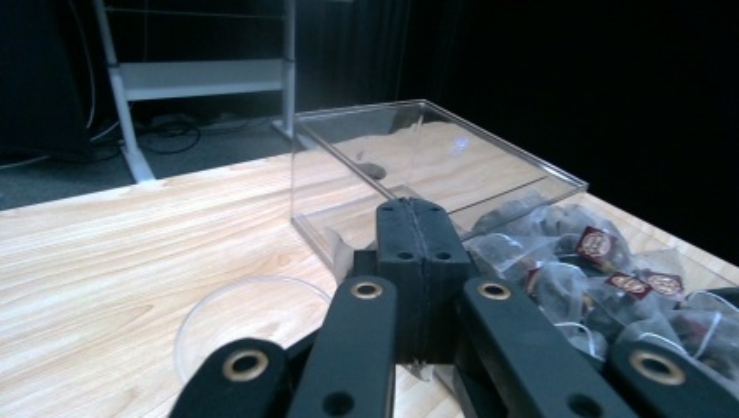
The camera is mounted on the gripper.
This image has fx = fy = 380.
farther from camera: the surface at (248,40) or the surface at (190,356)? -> the surface at (248,40)
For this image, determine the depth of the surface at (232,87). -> 1.66 m
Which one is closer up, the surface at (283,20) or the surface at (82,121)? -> the surface at (82,121)
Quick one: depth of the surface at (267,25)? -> 1.74 m
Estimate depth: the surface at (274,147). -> 1.77 m
